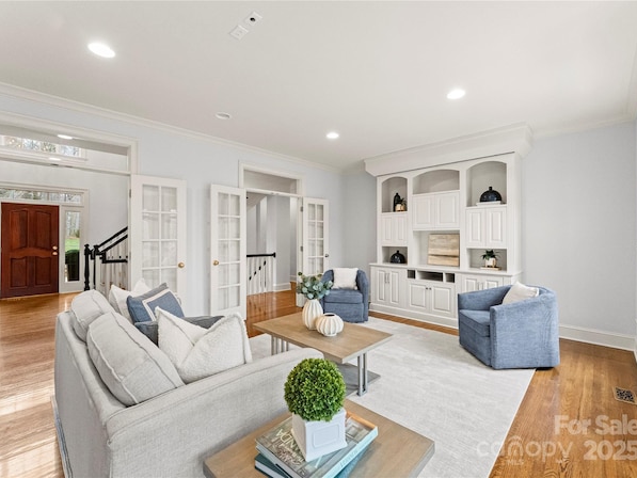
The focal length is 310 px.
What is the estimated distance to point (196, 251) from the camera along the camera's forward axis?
4.34 meters

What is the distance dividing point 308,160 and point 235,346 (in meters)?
4.68

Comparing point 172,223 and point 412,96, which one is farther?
point 172,223

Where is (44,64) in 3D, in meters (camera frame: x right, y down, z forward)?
(-2.26, -1.44, 2.59)

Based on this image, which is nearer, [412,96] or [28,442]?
[28,442]

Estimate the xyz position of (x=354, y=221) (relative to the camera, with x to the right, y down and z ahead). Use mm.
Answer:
(758, -366, 6434)

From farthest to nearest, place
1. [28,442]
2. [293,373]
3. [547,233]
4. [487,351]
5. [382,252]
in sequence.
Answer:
[382,252] → [547,233] → [487,351] → [28,442] → [293,373]

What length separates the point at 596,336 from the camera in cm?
371

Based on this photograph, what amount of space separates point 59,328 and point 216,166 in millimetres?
2930

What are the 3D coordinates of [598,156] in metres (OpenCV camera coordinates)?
(3.42, -1.01, 3.72)

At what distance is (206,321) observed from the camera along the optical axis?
91.6 inches

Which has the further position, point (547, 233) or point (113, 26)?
point (547, 233)

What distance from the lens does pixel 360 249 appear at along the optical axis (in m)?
6.36

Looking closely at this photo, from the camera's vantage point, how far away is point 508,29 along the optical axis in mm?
2084

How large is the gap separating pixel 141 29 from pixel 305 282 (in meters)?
2.35

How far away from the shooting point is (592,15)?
1957 millimetres

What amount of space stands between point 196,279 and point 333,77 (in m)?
3.13

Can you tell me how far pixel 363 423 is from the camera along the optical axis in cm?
117

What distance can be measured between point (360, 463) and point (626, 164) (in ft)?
15.0

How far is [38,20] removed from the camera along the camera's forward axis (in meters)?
2.07

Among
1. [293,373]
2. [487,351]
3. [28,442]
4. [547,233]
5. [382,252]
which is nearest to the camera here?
[293,373]

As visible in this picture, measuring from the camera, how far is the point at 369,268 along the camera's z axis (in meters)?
6.24

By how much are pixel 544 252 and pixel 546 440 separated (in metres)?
2.87
